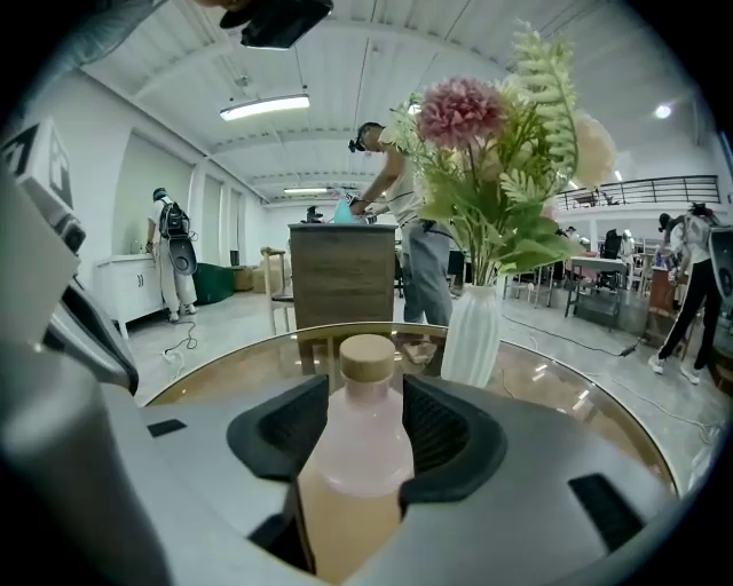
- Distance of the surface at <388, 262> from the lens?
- 76.3 cm.
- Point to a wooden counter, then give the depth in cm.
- <344, 275>, 74.4 cm
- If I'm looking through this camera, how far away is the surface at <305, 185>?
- 394.2 cm.
